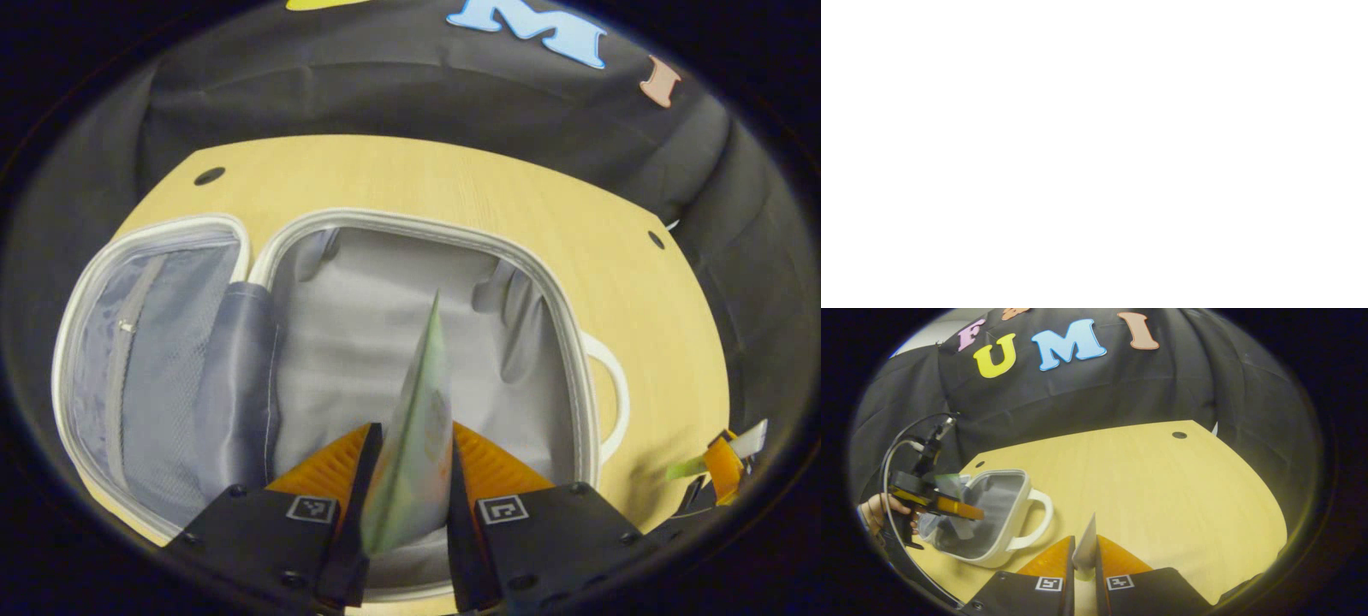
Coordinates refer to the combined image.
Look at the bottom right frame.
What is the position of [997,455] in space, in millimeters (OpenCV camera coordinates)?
(-460, -42, 670)

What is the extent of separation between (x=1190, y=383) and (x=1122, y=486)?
706 millimetres

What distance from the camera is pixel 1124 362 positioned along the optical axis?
1.949 ft

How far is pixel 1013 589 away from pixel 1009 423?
2.945 ft

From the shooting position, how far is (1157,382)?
2.092 ft

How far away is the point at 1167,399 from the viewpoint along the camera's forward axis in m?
0.685

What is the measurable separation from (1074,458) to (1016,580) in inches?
18.34

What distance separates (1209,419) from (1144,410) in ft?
1.342

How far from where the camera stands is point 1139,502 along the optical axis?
1.027 feet

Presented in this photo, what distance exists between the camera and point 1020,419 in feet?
2.511

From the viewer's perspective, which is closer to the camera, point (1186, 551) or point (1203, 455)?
point (1186, 551)

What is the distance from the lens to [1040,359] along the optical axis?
582 millimetres

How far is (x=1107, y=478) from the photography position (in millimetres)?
398

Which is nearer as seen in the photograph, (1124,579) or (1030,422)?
(1124,579)

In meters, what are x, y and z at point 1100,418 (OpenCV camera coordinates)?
(0.030, -0.244, 0.766)

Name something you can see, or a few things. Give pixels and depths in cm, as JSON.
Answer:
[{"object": "white sachet", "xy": [1086, 545], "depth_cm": 10.8}]

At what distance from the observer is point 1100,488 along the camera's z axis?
14.57 inches

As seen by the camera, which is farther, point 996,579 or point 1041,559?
point 1041,559
